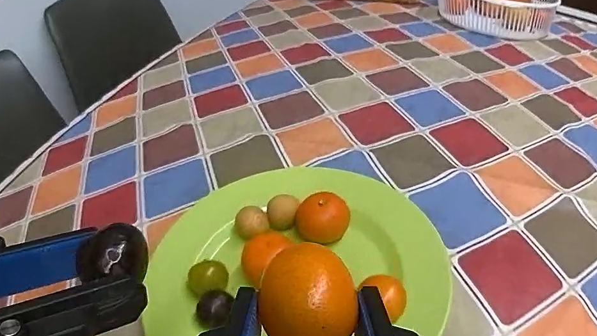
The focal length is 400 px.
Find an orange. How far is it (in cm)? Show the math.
Pixel: (308, 298)
Opposite edges: (259, 300), (356, 300)
Apparent span = 356 - 259 = 97 px
Physical span ~ 2.8 cm
Depth = focal length * physical span / apparent span = 400 * 2.8 / 97 = 11.5 cm
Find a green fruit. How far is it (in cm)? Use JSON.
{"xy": [208, 274], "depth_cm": 26.8}
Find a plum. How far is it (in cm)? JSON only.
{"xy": [111, 251], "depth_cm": 12.5}
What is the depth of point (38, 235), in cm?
35.5
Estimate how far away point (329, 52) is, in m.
0.599
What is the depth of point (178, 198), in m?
0.373
